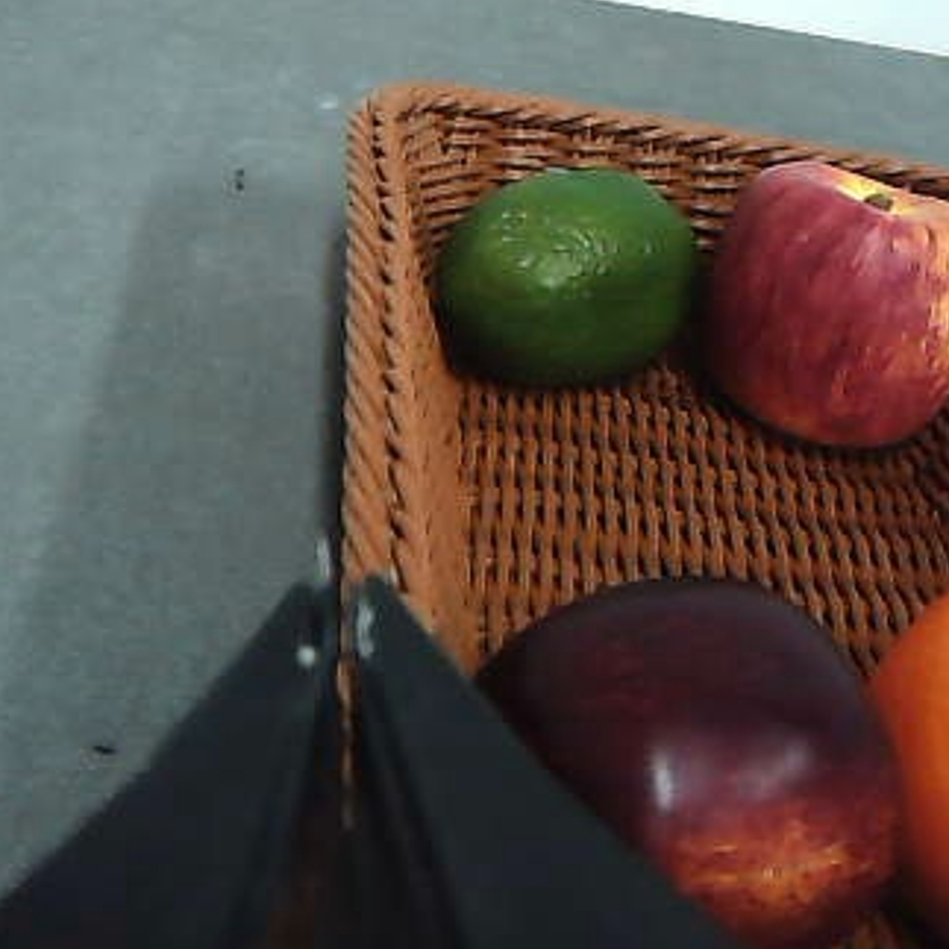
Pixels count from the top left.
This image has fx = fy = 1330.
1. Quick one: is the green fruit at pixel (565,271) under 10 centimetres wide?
yes
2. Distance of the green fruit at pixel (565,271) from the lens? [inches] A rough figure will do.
13
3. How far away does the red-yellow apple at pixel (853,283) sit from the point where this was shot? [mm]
332
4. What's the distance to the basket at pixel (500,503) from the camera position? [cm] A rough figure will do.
32
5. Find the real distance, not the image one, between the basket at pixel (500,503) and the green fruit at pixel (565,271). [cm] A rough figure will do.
6
